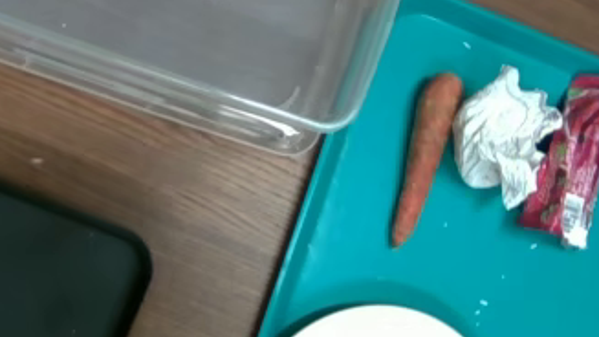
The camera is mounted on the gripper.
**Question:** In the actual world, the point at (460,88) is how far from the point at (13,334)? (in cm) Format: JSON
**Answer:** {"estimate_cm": 34}

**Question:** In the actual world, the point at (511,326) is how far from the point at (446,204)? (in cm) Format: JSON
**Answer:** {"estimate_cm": 10}

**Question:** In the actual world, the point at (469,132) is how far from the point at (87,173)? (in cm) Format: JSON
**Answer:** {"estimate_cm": 26}

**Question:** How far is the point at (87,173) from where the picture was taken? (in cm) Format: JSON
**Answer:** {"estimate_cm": 39}

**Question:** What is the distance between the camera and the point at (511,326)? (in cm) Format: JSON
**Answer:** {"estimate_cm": 44}

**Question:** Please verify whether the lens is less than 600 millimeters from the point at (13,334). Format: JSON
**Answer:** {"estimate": true}

